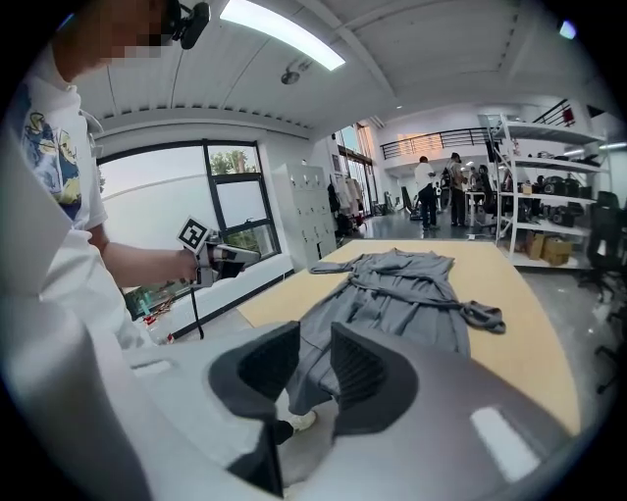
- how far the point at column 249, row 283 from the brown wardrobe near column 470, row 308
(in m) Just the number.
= Not in this picture.
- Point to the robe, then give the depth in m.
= column 393, row 294, 0.42 meters
